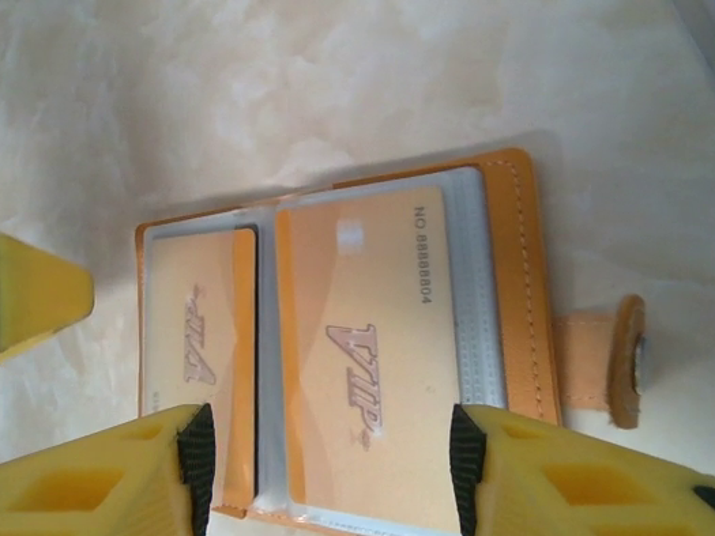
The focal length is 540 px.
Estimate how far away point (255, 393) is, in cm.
16.5
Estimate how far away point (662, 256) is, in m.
0.116
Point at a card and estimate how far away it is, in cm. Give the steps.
Pixel: (364, 264)
Edge pixels: (361, 198), (377, 518)
Span in pixels = sqrt((377 - 361)**2 + (518 - 198)**2) = 320 px
Real span ~ 8.6 cm
Distance = focal length * real span / span in pixels = 540 * 8.6 / 320 = 14.5 cm
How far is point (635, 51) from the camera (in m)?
0.123
